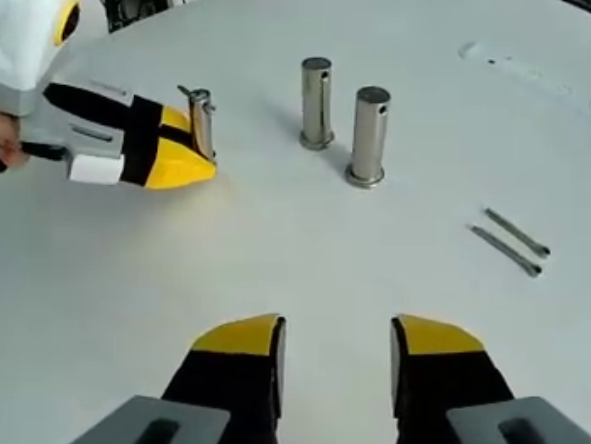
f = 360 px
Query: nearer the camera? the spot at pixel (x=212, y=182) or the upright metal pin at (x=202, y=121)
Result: The upright metal pin at (x=202, y=121)
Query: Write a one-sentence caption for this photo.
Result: A yellow-tipped gripper holds a metal part beside other hardware on a white table.
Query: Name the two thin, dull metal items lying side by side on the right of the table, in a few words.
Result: Cotter pins
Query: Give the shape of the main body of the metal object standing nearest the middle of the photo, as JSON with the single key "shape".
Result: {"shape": "cylinder"}
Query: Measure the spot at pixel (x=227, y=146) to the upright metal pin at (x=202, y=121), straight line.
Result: 5.6 cm
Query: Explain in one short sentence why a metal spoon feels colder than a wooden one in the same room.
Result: Metal conducts heat away from your hand faster than wood does.
